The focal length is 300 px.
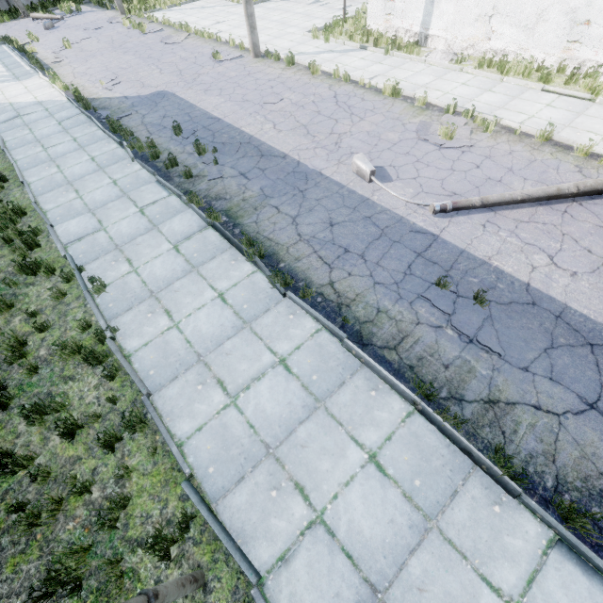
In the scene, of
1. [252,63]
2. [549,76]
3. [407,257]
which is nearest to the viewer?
[407,257]

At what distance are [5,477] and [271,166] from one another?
8.64m

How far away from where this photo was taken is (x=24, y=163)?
1012 cm

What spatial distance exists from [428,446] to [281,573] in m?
2.44

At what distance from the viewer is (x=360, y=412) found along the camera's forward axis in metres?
4.59

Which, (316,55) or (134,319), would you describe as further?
(316,55)

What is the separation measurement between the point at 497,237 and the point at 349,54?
12.9 meters

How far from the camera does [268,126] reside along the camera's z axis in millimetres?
10359

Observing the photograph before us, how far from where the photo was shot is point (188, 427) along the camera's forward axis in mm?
4645

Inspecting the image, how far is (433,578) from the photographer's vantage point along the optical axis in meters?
3.45

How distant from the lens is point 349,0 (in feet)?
66.9

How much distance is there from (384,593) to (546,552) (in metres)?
1.95

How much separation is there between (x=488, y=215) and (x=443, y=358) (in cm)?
402

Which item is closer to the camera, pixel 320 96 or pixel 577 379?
pixel 577 379

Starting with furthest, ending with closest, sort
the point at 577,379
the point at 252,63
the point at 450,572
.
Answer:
the point at 252,63 → the point at 577,379 → the point at 450,572

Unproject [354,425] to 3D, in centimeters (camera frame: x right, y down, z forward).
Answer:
(79, 184, 448)

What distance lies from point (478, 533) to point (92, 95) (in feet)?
63.0

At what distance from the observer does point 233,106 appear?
11.6m

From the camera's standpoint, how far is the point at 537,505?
3.65 meters

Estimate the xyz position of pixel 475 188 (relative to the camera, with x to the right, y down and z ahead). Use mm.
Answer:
(4344, -2814, 7535)

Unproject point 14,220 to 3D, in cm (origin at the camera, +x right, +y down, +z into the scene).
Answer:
(-761, -216, 800)

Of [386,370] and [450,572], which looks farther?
[386,370]

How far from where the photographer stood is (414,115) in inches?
396
